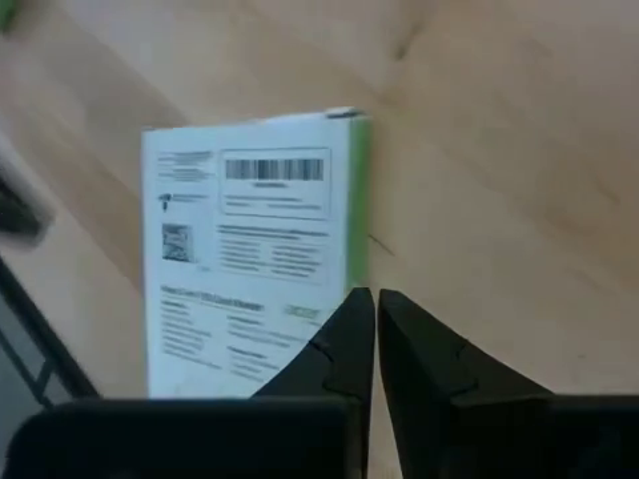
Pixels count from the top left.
### Could you estimate how far the surface at (x=204, y=347) is from the camera? A rough figure will do.
150 mm from the camera.

### distance camera the surface at (x=615, y=100)
A rough figure will do.
90 mm or so.

### Taking 100 mm as the threshold, is the surface at (x=426, y=454) beyond it from the camera? (Y/N)
N.

### camera to the surface at (x=519, y=172) longer than camera to the surface at (x=396, y=461)? (Y/N)
N.

### What depth would a depth sensor at the camera report for the surface at (x=630, y=43)? A rough figure will do.
88 mm from the camera.

